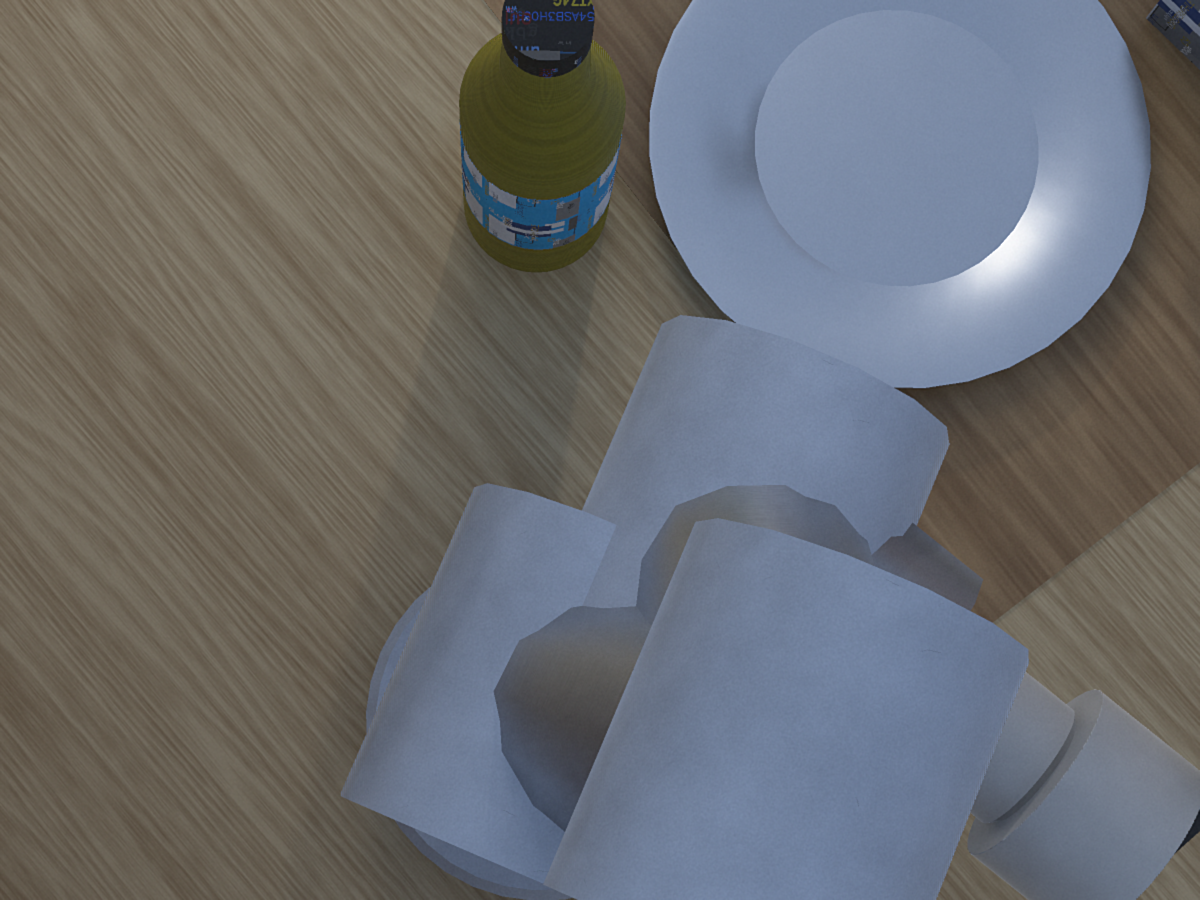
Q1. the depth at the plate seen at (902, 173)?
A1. 103.1 centimetres.

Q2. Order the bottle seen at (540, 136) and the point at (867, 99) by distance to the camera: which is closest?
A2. The bottle seen at (540, 136).

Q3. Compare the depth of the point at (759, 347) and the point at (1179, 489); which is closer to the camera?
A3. The point at (759, 347).

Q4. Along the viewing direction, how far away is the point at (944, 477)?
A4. 101.5 centimetres.

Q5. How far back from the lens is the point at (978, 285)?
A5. 102.1 centimetres.

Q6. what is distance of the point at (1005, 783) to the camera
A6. 80.7 centimetres.

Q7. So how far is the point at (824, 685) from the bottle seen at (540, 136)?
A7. 27.3 centimetres.

